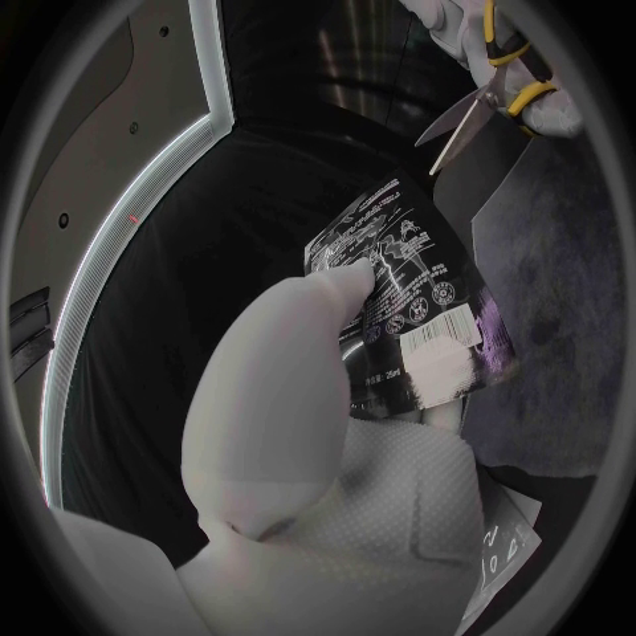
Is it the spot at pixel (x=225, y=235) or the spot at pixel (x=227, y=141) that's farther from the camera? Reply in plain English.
The spot at pixel (x=227, y=141) is more distant.
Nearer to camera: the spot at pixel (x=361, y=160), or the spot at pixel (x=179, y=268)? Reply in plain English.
The spot at pixel (x=179, y=268) is nearer.
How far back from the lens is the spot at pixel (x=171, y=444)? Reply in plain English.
Maybe 20.5 inches.
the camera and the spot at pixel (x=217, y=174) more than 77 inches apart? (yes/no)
no
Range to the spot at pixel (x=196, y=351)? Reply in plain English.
Looks like 24.8 inches.
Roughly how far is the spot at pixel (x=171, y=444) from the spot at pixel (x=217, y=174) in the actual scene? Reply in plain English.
About 50.6 inches apart.
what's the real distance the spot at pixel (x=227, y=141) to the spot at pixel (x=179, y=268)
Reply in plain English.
About 40.7 inches.
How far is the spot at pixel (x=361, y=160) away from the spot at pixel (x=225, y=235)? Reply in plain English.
approx 34.4 inches
